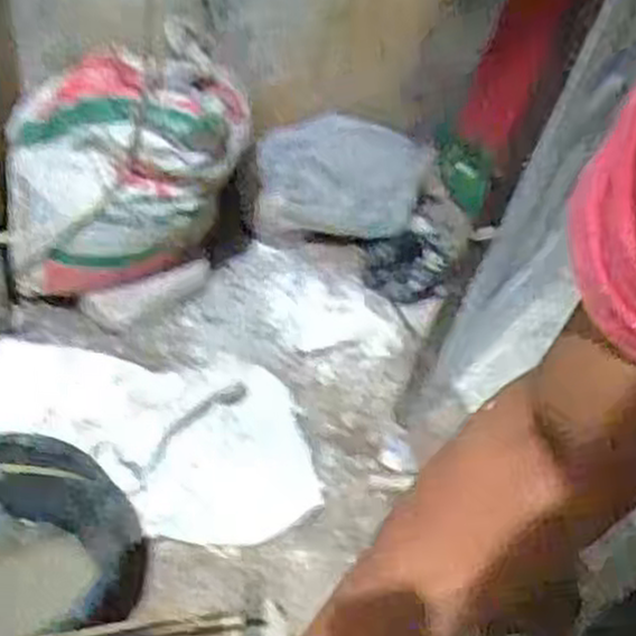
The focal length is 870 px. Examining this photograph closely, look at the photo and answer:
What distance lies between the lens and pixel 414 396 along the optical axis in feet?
4.685

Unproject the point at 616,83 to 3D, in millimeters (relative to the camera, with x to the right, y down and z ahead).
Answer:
(328, -258, 1080)

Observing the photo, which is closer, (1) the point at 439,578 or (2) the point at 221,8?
(1) the point at 439,578

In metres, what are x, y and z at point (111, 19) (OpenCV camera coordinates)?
(-0.310, -0.441, 1.320)

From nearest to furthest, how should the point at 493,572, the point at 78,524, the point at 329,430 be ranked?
1. the point at 493,572
2. the point at 78,524
3. the point at 329,430

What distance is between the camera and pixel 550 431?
0.439 m

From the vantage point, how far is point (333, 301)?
1.507 m

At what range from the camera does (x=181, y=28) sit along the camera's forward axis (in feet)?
3.921

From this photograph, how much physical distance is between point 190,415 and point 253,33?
2.009 feet

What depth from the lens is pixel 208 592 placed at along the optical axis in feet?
3.717

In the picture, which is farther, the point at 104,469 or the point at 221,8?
the point at 221,8

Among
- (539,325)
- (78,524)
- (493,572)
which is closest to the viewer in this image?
(493,572)

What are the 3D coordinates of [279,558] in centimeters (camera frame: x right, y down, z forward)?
(-5.3, 33.5, 119.5)

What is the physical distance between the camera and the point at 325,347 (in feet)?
4.726

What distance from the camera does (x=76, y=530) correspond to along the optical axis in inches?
43.67

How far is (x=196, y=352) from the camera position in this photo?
4.445 feet

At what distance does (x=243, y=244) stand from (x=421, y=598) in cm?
107.2

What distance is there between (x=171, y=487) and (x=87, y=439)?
0.570 feet

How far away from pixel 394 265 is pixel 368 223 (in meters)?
0.086

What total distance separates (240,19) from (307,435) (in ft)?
2.103

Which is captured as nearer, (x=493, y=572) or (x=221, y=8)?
(x=493, y=572)

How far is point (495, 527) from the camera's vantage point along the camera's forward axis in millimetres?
458

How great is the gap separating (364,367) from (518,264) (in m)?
0.298
